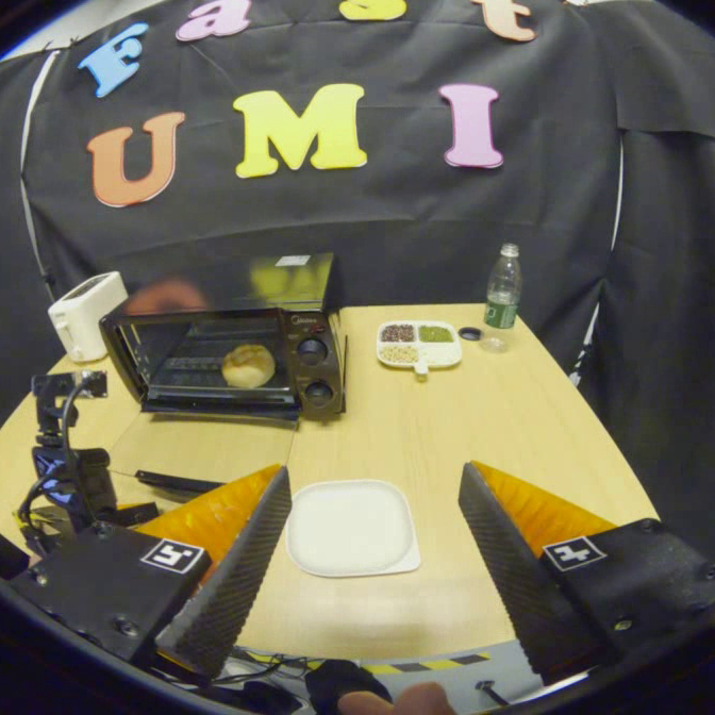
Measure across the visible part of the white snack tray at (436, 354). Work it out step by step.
Real size ≈ 15.3 cm
Opposite edges: (376, 347), (461, 347)
Apparent size = 461 − 376 = 85 px
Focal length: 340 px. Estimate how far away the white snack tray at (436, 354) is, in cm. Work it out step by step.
Distance = focal length × real size / apparent size = 340 × 15.3 / 85 = 61.2 cm
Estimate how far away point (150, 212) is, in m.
0.782
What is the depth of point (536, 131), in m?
0.734
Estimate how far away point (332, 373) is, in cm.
43.9
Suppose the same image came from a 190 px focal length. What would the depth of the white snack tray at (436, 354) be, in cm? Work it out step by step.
Distance = focal length × real size / apparent size = 190 × 15.3 / 85 = 34.2 cm
